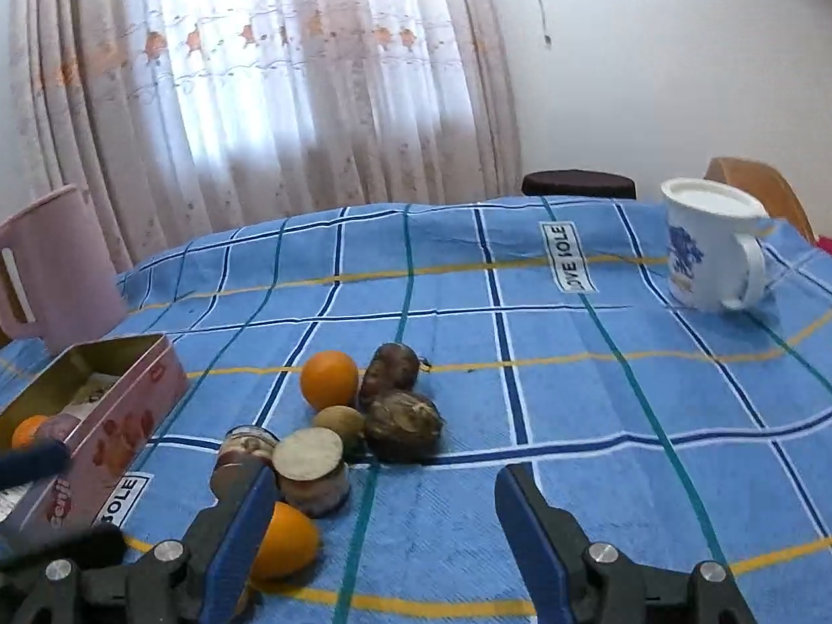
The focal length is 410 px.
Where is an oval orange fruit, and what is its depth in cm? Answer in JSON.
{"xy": [328, 375], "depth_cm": 23.5}
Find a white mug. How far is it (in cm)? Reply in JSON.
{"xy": [715, 222], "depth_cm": 21.9}
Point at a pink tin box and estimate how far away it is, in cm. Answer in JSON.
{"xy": [122, 422], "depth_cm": 22.7}
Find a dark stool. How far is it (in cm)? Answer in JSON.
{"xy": [582, 183], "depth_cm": 165.2}
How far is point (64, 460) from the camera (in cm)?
15.1
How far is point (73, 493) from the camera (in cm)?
17.9
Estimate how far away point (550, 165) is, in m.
2.139
